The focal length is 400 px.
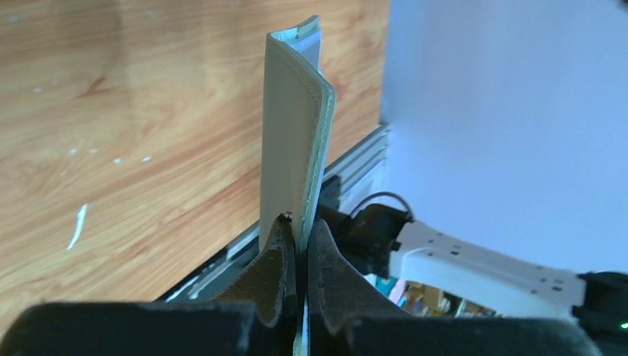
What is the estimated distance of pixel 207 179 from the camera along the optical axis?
388mm

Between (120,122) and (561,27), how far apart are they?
23.58 inches

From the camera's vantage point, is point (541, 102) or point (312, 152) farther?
point (541, 102)

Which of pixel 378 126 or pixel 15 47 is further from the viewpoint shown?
pixel 378 126

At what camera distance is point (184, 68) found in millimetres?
328

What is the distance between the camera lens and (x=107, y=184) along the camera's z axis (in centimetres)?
29.5

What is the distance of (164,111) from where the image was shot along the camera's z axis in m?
0.322

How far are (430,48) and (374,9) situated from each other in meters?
0.140

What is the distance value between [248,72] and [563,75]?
48.4 centimetres

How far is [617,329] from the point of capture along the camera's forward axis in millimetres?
372

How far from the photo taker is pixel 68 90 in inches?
9.98

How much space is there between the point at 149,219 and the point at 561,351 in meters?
0.347

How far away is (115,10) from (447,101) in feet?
1.880

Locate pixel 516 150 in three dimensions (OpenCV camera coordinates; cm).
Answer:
(34.2, -4.6, 68.2)

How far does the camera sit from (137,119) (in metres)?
0.302

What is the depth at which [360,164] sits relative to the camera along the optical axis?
71.3cm

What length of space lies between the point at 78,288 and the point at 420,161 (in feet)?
2.068

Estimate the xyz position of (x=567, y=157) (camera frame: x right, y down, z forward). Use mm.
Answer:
(406, -34, 646)

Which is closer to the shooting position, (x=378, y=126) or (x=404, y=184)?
(x=378, y=126)

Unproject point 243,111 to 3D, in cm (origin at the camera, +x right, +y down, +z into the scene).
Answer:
(-7.2, -6.7, 40.7)

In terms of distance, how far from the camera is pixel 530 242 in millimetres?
738

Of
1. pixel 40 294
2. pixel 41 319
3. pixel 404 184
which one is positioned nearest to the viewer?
pixel 41 319

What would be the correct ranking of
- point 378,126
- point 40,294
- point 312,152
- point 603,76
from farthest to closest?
point 378,126
point 603,76
point 40,294
point 312,152
